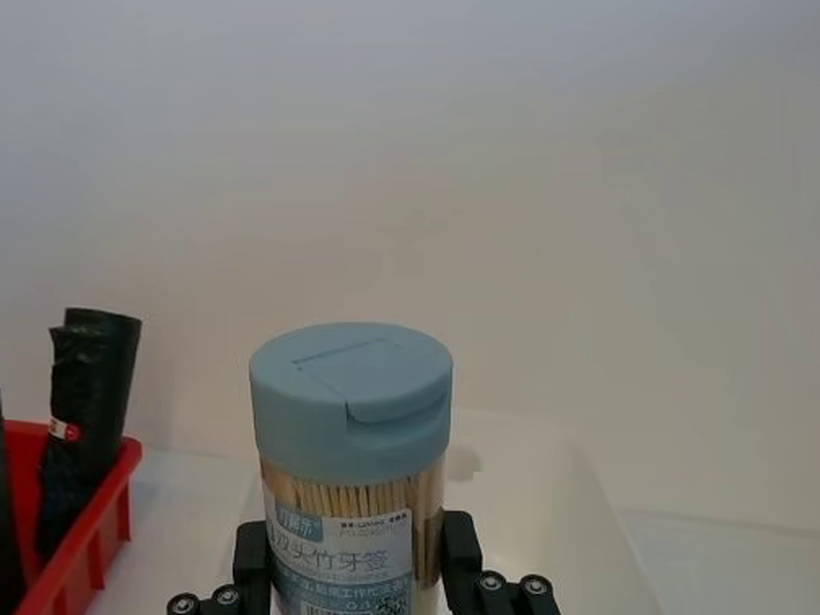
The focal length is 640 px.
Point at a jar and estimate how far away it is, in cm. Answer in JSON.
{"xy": [352, 397], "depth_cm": 12.8}
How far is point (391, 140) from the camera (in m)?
0.431
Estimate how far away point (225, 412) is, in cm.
53.8
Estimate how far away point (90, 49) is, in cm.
42.7
